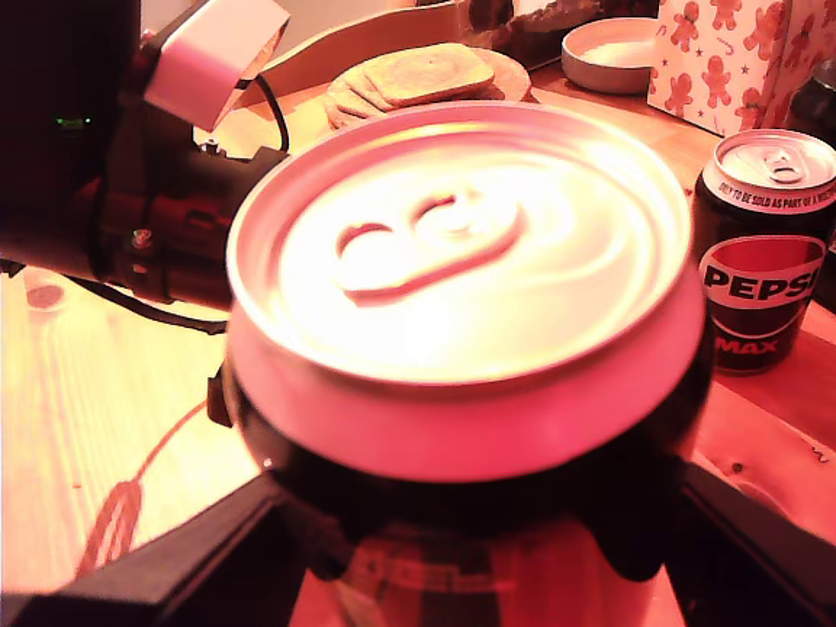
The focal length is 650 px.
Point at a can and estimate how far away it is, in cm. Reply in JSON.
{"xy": [769, 185], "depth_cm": 28.7}
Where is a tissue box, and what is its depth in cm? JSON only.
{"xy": [740, 42], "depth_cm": 48.9}
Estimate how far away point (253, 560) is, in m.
0.098
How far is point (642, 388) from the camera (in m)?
0.074
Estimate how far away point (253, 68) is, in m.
0.220
